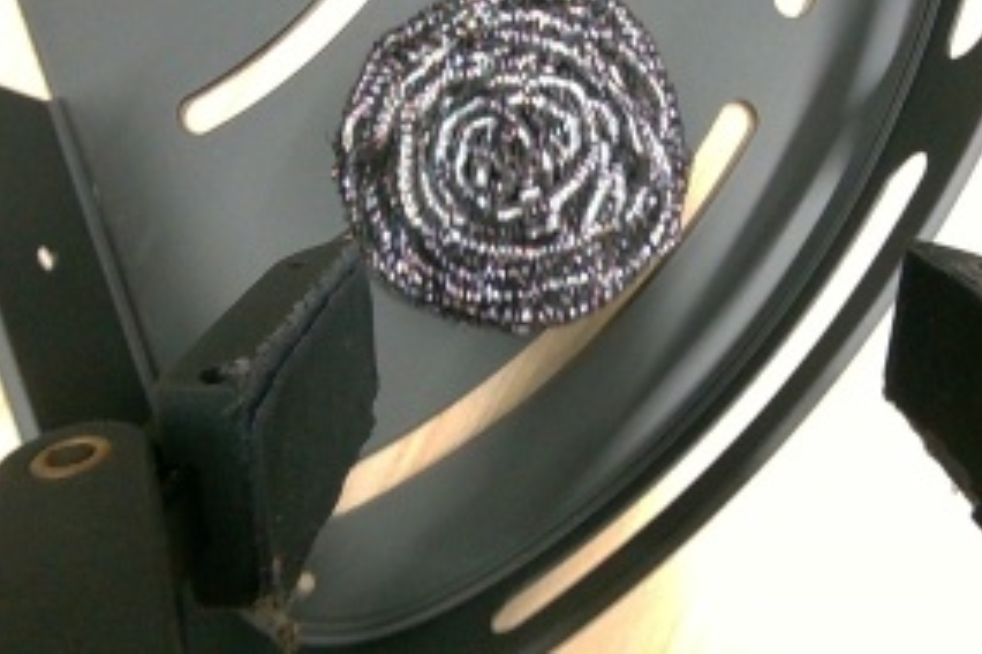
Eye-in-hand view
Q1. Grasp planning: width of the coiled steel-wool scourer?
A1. Roughly 2.1 inches

